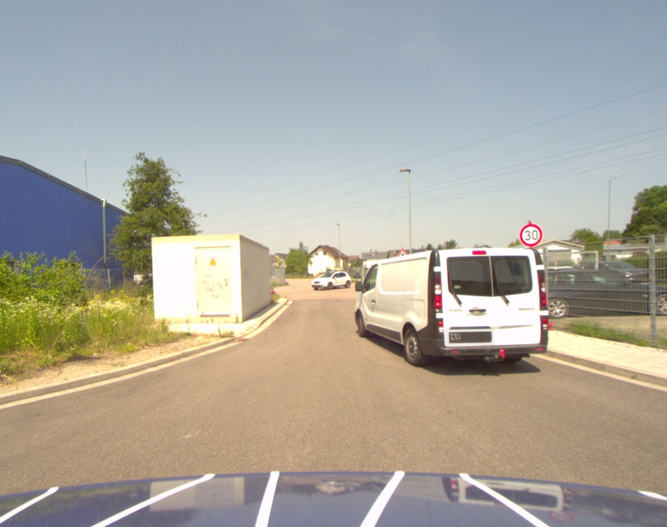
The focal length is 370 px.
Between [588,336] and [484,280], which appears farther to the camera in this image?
[588,336]

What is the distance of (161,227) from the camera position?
2243 centimetres

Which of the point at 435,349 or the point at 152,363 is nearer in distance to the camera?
the point at 435,349

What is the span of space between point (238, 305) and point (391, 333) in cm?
596

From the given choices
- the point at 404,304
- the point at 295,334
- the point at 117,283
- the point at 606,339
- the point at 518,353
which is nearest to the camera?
the point at 518,353

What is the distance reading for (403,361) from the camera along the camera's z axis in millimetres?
7412

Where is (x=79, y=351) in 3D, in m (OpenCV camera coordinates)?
(-5.61, 1.91, 7.22)

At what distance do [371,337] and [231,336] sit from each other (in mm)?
3705

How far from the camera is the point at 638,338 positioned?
8.70 m

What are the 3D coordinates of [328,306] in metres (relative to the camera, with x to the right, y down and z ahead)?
(-0.42, 2.24, 18.98)

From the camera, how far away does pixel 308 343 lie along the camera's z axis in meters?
9.44

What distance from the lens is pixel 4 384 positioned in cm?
497

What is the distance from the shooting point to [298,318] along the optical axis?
571 inches

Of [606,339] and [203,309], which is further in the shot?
[203,309]

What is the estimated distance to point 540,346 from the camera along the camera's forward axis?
547 centimetres

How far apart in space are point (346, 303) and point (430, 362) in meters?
15.4

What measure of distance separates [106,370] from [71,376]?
64 centimetres

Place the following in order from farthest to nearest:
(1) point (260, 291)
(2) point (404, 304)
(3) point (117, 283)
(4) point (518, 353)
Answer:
(3) point (117, 283)
(1) point (260, 291)
(2) point (404, 304)
(4) point (518, 353)

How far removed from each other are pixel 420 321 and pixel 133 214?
74.9 feet

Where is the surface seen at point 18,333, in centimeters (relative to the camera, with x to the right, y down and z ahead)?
(-621, 136, 627)

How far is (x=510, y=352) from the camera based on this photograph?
214 inches

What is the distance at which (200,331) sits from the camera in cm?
1066

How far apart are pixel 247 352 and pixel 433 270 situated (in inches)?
193
